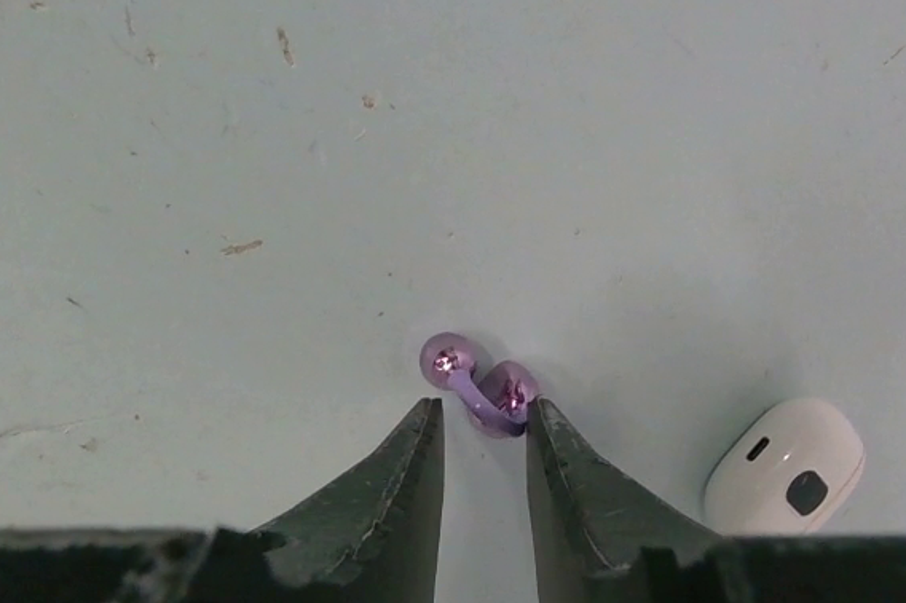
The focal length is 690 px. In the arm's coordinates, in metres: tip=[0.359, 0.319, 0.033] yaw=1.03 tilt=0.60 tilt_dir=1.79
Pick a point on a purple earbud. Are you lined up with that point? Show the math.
Purple earbud: pixel (496, 399)
Spot straight below the gripper: (458, 381)
Offset right in the picture ~ 0.011 m
Offset up in the picture ~ -0.009 m
Picture right, in the arm's axes = (cos(yaw), sin(yaw)) = (cos(1.03), sin(1.03)) = (0.515, 0.857)
Picture up, in the arm's axes = (-sin(yaw), cos(yaw)) = (-0.857, 0.515)
Move = offset right * picture right + offset up * picture up = 0.011 * (0.515, 0.857) + (-0.009) * (-0.857, 0.515) = (0.013, 0.005) m
Target = tip + move = (0.359, 0.319) + (0.013, 0.005) = (0.372, 0.324) m
Length of the move = sqrt(0.013**2 + 0.005**2) = 0.014 m
Lined up (within 0.02 m)? 0.014 < 0.02, so yes
